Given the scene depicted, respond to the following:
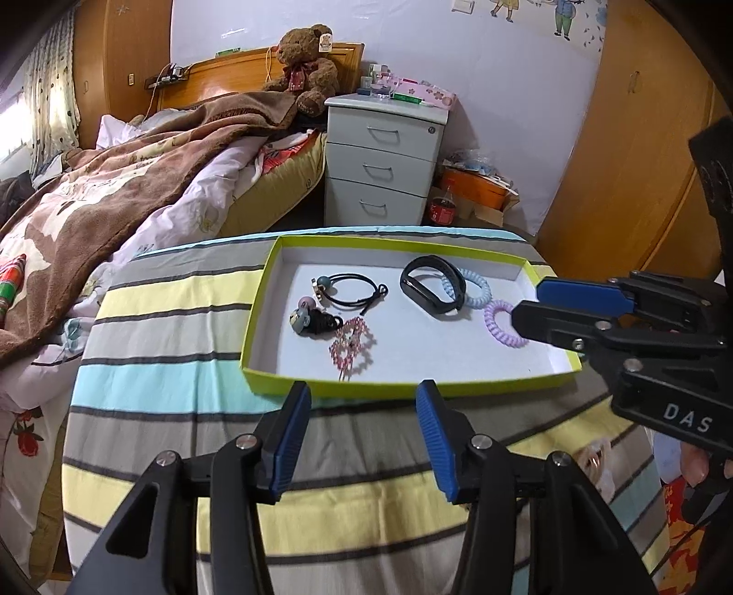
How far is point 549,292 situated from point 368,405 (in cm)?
14.2

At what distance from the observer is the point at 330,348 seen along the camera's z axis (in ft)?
0.70

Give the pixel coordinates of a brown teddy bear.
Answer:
(305, 67)

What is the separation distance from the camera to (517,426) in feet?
0.63

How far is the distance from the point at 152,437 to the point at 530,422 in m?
0.30

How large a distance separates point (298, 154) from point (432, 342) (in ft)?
2.77

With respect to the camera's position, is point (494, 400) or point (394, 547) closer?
point (394, 547)

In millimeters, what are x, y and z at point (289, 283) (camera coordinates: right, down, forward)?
(-69, -30, 263)

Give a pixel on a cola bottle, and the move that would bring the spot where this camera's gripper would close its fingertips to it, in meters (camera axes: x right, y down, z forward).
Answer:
(442,212), offset (0.315, -0.438, 0.893)

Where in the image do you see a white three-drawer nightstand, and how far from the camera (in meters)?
(384, 160), 0.854 meters

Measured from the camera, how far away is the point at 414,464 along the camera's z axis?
0.17 m

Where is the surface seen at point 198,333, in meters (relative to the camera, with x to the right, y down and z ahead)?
(-0.143, 0.016, 0.216)

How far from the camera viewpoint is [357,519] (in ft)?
0.47

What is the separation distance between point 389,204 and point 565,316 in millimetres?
971

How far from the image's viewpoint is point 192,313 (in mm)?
229

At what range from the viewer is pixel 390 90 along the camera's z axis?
83.2cm

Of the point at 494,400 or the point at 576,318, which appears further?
the point at 494,400

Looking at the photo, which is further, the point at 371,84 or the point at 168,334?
the point at 371,84

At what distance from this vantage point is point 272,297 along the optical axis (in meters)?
0.24

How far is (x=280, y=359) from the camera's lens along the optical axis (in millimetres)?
209
